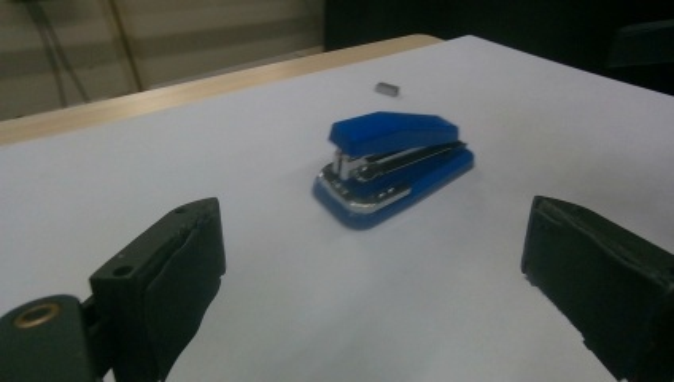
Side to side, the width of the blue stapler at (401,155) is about 3 inches.
